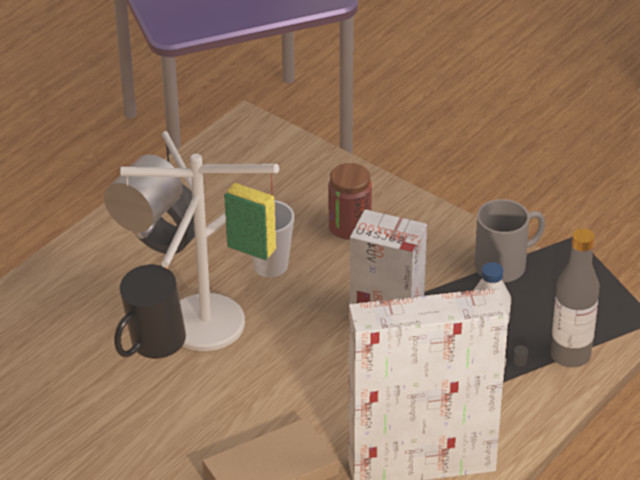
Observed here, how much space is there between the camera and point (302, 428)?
9.198ft

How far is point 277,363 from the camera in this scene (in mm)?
2939

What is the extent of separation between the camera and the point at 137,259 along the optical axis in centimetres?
311.2

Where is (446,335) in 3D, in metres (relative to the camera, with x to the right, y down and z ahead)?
(0.163, 0.123, 2.588)

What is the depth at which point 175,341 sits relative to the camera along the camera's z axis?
2.711 meters

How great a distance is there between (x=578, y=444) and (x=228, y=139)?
3.138 feet

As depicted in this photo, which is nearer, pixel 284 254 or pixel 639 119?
pixel 284 254

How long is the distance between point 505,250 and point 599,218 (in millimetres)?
1285

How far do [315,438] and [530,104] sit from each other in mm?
1933

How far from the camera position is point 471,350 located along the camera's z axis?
261.3 centimetres

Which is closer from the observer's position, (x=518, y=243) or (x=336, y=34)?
(x=518, y=243)

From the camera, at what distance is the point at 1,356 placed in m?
2.953

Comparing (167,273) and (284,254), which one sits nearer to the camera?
(167,273)

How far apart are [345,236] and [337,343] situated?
227 millimetres

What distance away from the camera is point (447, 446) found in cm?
272.9

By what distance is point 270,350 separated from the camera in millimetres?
2960

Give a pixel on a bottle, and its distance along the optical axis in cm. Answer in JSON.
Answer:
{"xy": [576, 305], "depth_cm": 284.6}

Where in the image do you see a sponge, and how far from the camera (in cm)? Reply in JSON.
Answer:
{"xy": [250, 221], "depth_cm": 276.9}

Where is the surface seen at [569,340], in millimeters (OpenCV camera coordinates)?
(360, 145, 2893)
